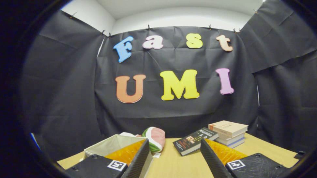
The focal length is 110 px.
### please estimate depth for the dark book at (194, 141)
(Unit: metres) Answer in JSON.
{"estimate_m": 0.509}

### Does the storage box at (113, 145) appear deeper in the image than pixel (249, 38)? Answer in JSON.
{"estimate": false}

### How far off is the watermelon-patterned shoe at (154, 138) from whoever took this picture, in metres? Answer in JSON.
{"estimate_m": 0.549}

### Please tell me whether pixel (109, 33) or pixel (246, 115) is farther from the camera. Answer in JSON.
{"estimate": "pixel (109, 33)"}

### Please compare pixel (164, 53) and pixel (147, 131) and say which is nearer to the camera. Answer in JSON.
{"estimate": "pixel (147, 131)"}

